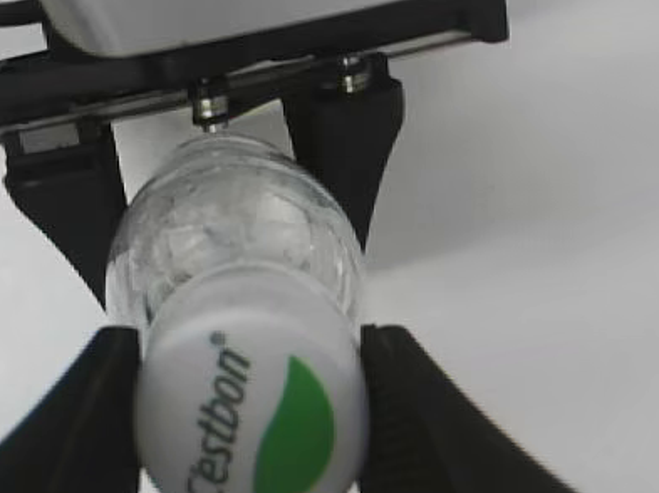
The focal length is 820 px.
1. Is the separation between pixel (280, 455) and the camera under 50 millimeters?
no
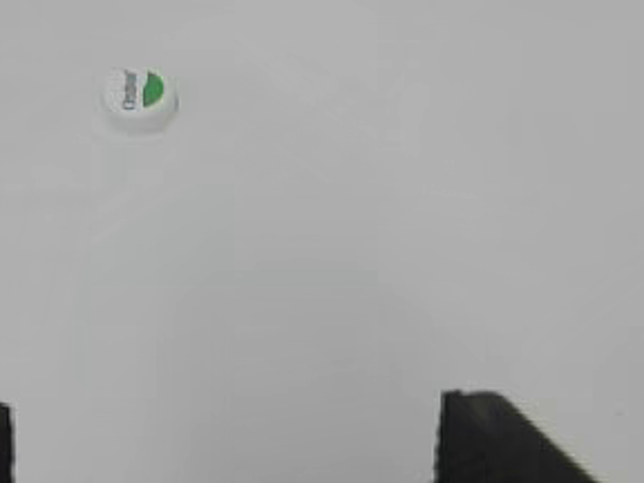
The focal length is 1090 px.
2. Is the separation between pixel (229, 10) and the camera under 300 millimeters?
no
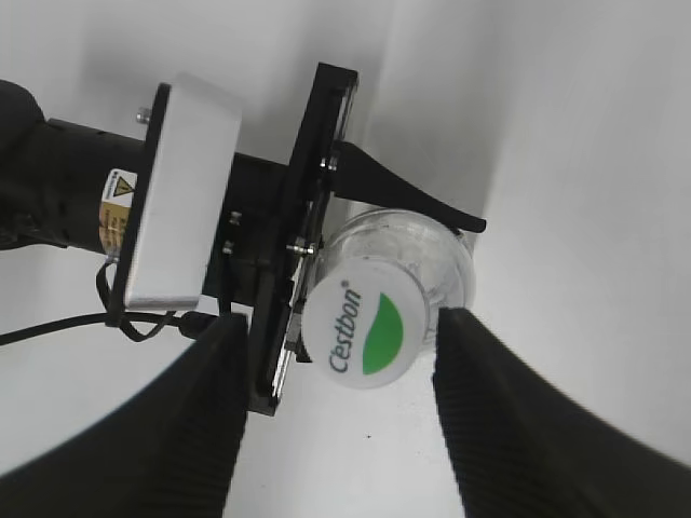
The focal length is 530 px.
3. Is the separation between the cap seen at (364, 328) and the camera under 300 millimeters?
yes
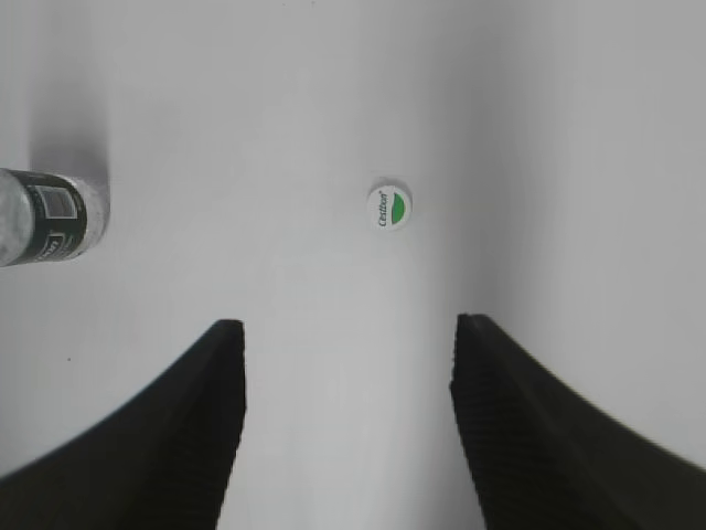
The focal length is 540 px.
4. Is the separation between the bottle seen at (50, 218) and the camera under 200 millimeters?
no
